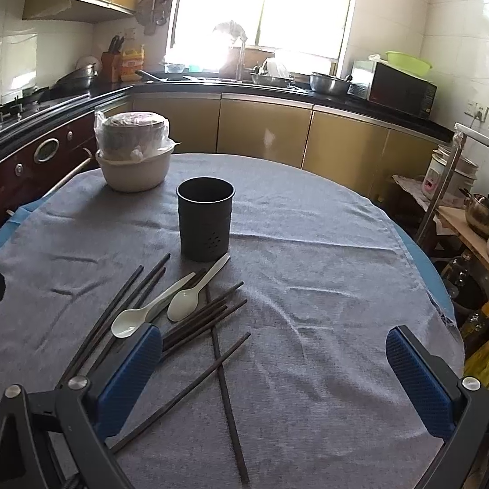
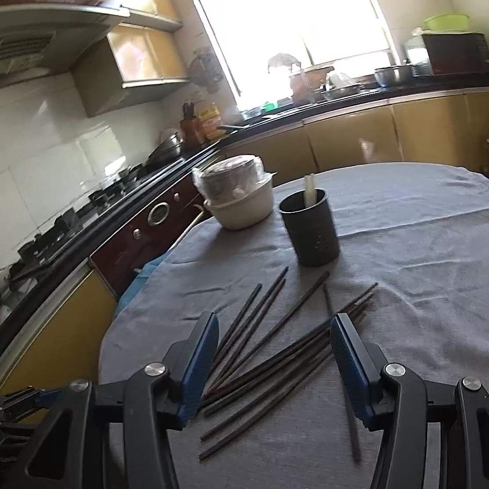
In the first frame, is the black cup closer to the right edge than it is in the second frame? no
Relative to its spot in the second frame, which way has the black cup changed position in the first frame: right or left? left
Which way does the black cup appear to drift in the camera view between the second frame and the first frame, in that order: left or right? left
